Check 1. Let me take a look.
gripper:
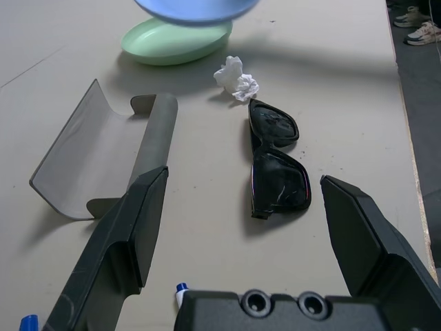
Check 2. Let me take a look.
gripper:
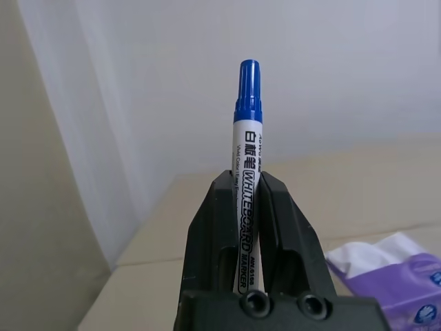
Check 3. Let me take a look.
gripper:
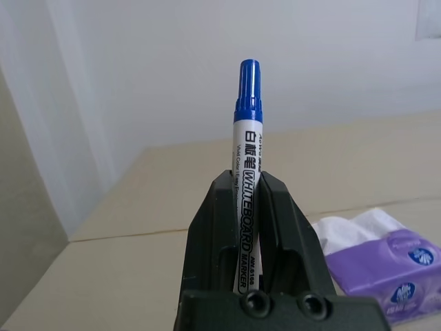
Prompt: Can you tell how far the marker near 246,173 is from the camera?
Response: 119 millimetres.

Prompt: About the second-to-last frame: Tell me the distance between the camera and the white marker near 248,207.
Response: 114 millimetres.

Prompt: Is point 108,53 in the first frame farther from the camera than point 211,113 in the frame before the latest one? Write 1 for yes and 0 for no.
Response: 0

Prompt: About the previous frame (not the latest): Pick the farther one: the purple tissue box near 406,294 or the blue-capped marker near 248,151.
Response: The purple tissue box.

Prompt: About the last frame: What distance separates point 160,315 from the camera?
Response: 300 millimetres.

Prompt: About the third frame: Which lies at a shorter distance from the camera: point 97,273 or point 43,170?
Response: Point 97,273.

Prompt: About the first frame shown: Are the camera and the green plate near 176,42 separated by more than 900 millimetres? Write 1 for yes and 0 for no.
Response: 0

